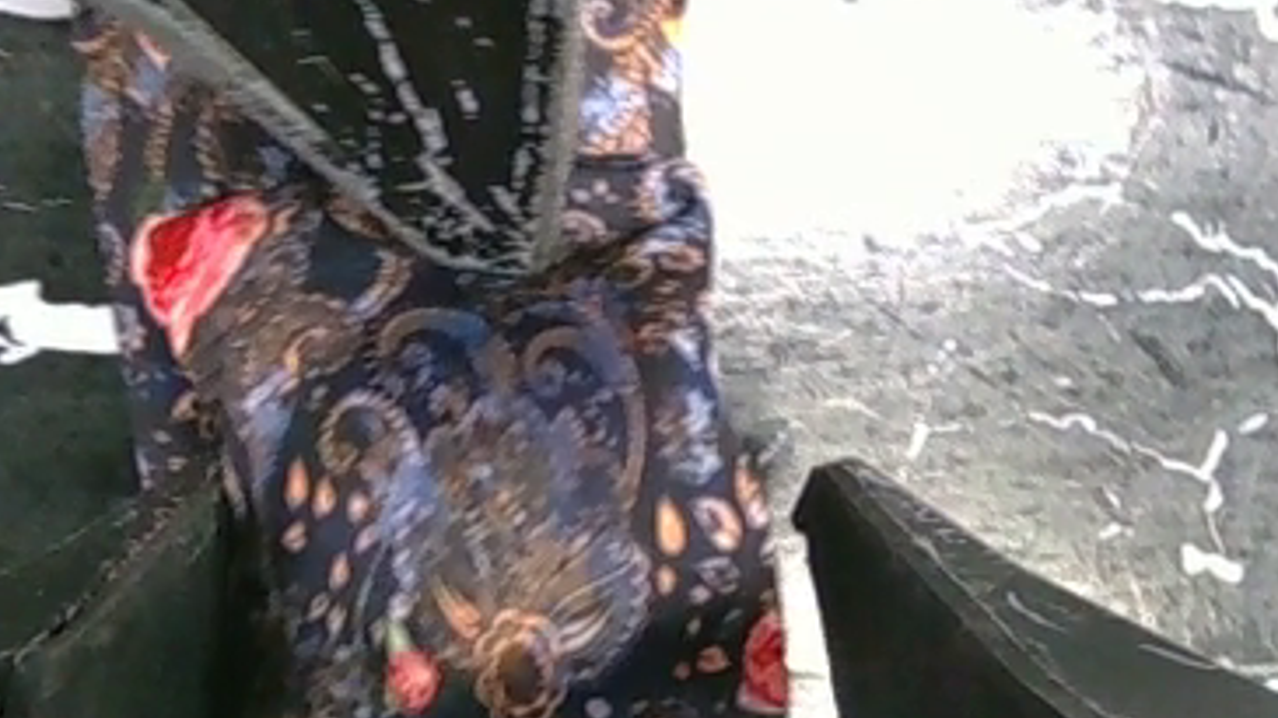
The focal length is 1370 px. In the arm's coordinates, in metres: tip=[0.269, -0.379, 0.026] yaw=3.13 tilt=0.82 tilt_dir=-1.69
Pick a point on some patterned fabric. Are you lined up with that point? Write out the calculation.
Patterned fabric: pixel (498, 495)
Where the gripper would land if it went straight down: (537, 491)
Gap right in the image ≈ -0.006 m
Gap up in the image ≈ 0.004 m
Image right, in the arm's axes = (cos(yaw), sin(yaw)) = (cos(3.13), sin(3.13)) = (-1.000, 0.012)
Image up, in the arm's axes = (-sin(yaw), cos(yaw)) = (-0.012, -1.000)
Move = gap right × image right + gap up × image up = -0.006 × (-1.000, 0.012) + 0.004 × (-0.012, -1.000) = (0.006, -0.004) m
New position = tip + move = (0.269, -0.379) + (0.006, -0.004) = (0.275, -0.383) m
Length of the move = √(0.006² + (-0.004)²) = 0.007 m
Lined up (within 0.02 m)? 0.007 < 0.02, so yes
